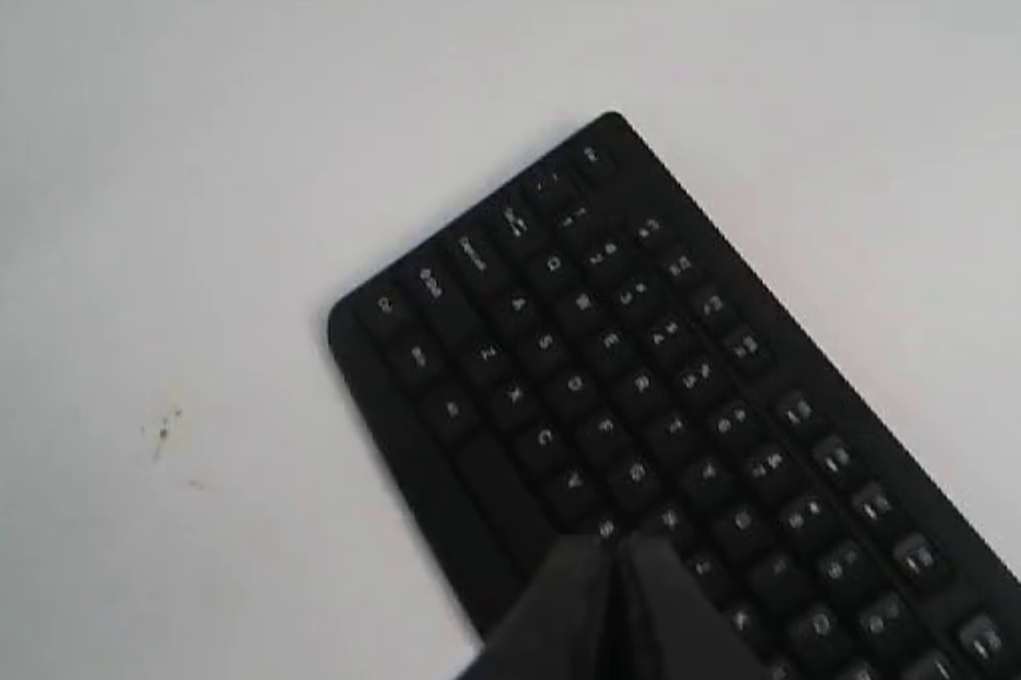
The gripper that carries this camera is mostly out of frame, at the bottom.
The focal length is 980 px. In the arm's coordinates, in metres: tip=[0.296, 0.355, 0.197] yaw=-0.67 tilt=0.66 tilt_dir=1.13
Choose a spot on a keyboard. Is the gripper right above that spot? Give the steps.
Keyboard: at (571, 367)
Spot straight below the gripper: (704, 669)
Gap right in the picture ≈ -0.043 m
Gap up in the picture ≈ 0.099 m
Picture right, in the arm's axes = (cos(yaw), sin(yaw)) = (cos(-0.67), sin(-0.67)) = (0.784, -0.621)
Picture up, in the arm's axes = (-sin(yaw), cos(yaw)) = (0.621, 0.784)
Move = gap right × picture right + gap up × picture up = -0.043 × (0.784, -0.621) + 0.099 × (0.621, 0.784) = (0.028, 0.104) m
Goal = tip + move = (0.296, 0.355) + (0.028, 0.104) = (0.324, 0.459) m
Length of the move = √(0.028² + 0.104²) = 0.108 m
Lined up (within 0.02 m)? 0.108 ≥ 0.02, so no
